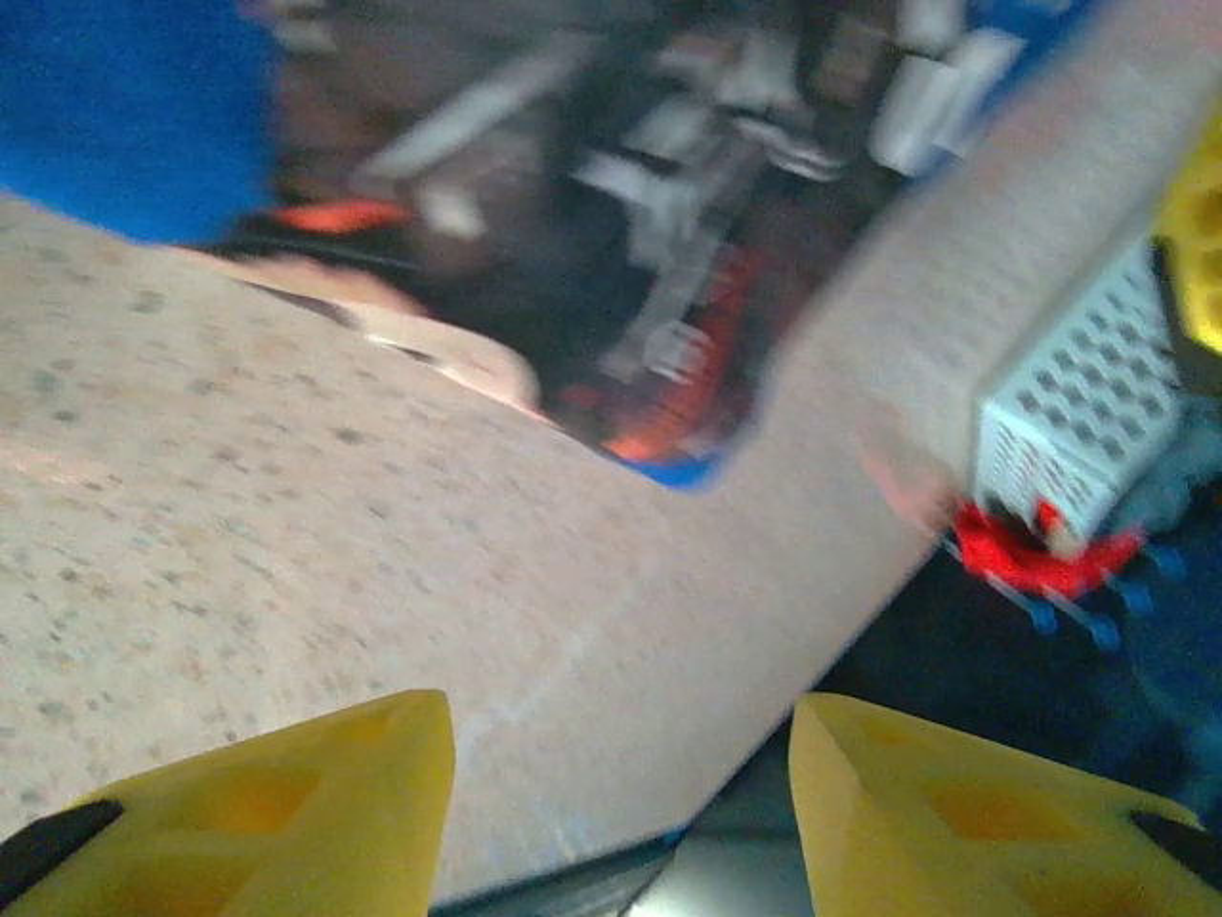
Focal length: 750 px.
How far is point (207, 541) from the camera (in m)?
0.139
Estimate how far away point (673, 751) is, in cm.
44.3
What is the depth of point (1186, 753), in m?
0.525
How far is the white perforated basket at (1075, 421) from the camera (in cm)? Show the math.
Real span: about 8.2 cm
Edge pixels: (1034, 346), (1159, 450)
Span in pixels = sqrt((1159 - 1034)^2 + (450 - 346)^2) = 163 px
Distance = focal length * real span / span in pixels = 750 * 8.2 / 163 = 37.7 cm
